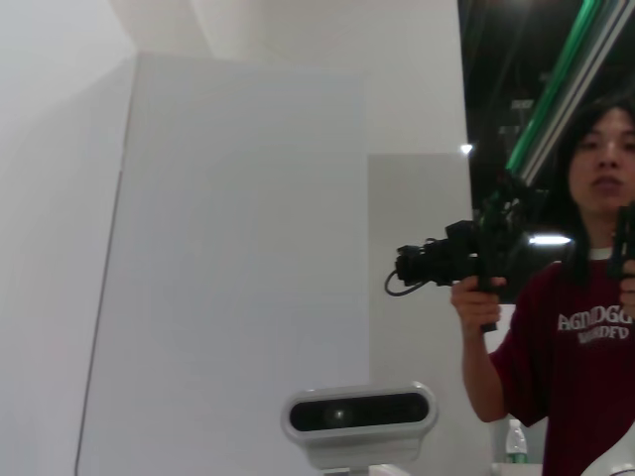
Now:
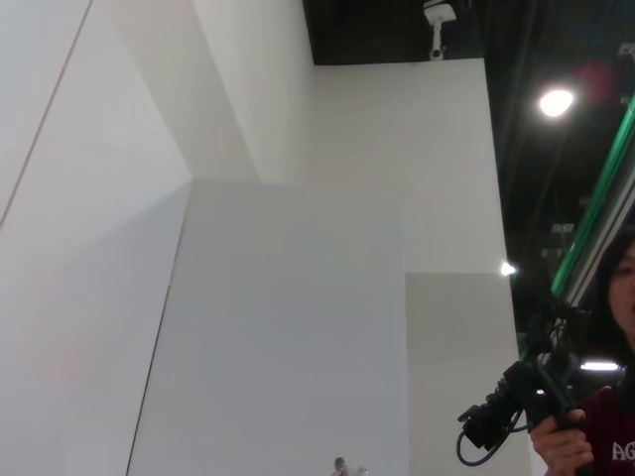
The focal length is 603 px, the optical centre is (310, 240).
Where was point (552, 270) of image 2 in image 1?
[509, 147]
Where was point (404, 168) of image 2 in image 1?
[365, 41]
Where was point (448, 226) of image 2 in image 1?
[410, 104]
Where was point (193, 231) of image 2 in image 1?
[142, 112]
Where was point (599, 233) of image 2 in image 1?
[557, 109]
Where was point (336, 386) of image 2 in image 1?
[297, 269]
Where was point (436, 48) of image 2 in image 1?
out of view
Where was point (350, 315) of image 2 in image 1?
[310, 200]
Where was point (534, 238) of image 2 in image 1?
[493, 115]
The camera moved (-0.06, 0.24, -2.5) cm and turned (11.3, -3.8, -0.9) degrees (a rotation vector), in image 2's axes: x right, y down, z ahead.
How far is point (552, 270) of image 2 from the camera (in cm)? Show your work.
In image 1: (509, 147)
Lens distortion: small
Corrected for the turn = (509, 147) rotated by (-11.3, 3.8, 0.9) degrees = (553, 269)
Parallax in x = 553 - 552 = 1 px, too small to triangulate
Depth ≈ 522.3 cm
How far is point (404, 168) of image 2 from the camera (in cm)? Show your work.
In image 1: (365, 41)
Lens distortion: small
Corrected for the turn = (365, 41) rotated by (-11.3, 3.8, 0.9) degrees = (405, 166)
Parallax in y = 166 - 168 = -2 px, too small to triangulate
Depth ≈ 233.7 cm
